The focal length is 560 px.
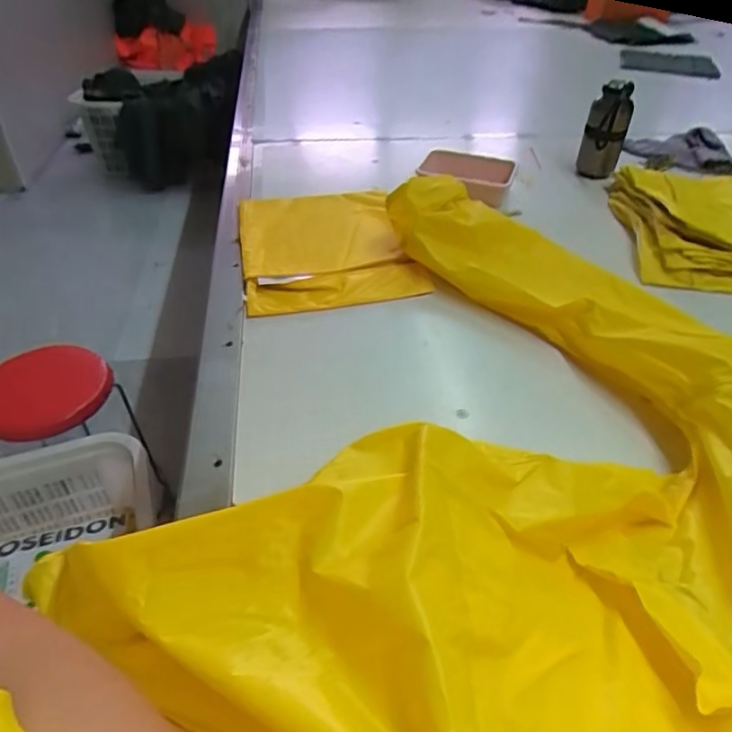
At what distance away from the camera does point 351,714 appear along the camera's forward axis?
296 millimetres

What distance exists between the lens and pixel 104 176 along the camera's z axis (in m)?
2.50

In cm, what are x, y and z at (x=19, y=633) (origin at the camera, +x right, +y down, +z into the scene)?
(-16.6, 12.8, 26.8)

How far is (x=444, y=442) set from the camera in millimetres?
406

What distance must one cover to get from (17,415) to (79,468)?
0.515 ft

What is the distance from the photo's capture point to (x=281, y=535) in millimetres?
358

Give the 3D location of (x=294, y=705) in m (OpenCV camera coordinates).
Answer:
(-0.037, 0.176, 0.290)

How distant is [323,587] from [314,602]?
0.01 metres

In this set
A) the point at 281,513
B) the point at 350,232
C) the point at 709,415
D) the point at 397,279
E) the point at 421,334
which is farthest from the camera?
the point at 350,232

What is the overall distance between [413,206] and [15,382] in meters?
0.89

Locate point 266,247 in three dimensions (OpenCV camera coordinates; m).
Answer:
(-0.155, -0.185, 0.874)

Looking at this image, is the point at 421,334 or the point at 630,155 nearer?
the point at 421,334

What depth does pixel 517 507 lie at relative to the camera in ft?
1.42

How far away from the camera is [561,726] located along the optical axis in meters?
0.33

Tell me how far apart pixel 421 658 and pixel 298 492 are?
12.7 cm

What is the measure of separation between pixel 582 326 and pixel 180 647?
56.9 cm

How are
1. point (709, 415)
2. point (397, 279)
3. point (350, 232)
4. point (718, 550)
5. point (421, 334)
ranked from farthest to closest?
1. point (350, 232)
2. point (397, 279)
3. point (421, 334)
4. point (709, 415)
5. point (718, 550)

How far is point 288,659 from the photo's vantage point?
318 mm

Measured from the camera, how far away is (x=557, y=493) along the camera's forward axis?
446 millimetres

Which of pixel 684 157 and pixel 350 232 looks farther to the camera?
pixel 684 157

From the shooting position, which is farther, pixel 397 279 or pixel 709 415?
pixel 397 279

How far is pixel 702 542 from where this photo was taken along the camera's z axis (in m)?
0.47

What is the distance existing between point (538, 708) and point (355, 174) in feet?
3.50
